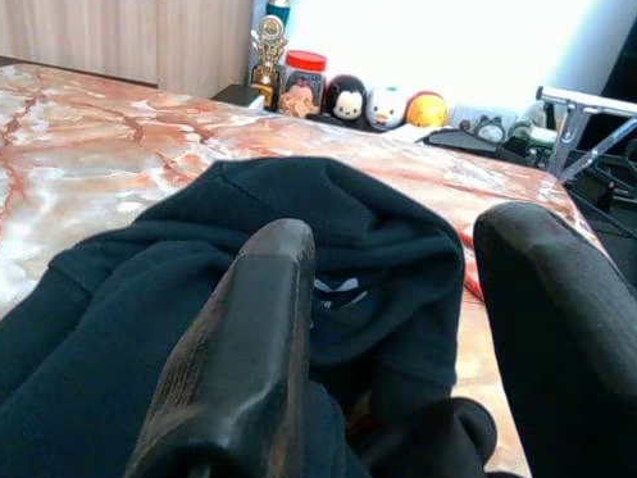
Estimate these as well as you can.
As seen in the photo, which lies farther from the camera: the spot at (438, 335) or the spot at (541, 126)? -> the spot at (541, 126)
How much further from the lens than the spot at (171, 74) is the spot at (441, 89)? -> 426 millimeters
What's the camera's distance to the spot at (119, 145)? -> 554 millimeters
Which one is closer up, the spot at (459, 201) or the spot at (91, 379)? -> the spot at (91, 379)
